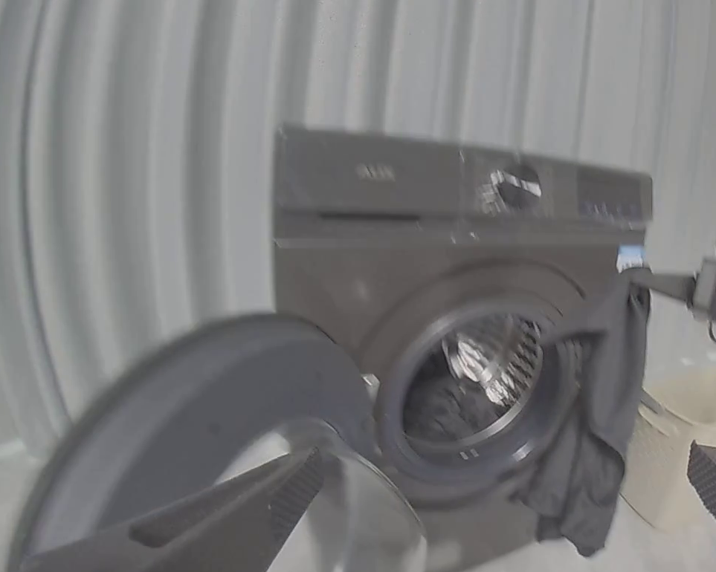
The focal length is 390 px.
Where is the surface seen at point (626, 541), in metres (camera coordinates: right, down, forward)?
(0.584, 0.648, 0.679)

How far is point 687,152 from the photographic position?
99.1 cm

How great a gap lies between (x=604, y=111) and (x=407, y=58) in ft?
2.07

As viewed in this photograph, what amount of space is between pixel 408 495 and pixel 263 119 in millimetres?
837

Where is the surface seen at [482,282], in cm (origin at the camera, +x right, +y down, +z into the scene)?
(16.8, -0.4, 51.1)

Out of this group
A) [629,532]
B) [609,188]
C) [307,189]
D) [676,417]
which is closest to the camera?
[307,189]

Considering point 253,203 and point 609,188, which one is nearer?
point 609,188

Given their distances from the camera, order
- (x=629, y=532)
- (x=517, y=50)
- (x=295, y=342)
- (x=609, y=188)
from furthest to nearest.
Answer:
(x=517, y=50)
(x=629, y=532)
(x=609, y=188)
(x=295, y=342)

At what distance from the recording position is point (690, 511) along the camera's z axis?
0.64m

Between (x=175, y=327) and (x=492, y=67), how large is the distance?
41.42 inches

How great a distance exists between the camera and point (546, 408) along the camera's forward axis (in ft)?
2.05

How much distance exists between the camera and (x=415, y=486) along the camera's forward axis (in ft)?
1.94

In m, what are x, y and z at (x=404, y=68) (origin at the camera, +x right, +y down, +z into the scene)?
(0.091, -0.557, 0.912)

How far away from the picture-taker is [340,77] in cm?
87.2

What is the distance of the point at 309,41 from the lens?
866mm

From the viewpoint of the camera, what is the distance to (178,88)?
83.8 cm

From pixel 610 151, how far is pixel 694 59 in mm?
573

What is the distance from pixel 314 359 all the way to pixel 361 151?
9.20 inches

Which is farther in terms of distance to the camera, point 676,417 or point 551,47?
point 551,47

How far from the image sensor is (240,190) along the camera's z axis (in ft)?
3.05

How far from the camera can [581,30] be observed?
2.826ft

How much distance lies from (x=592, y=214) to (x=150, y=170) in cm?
94.1
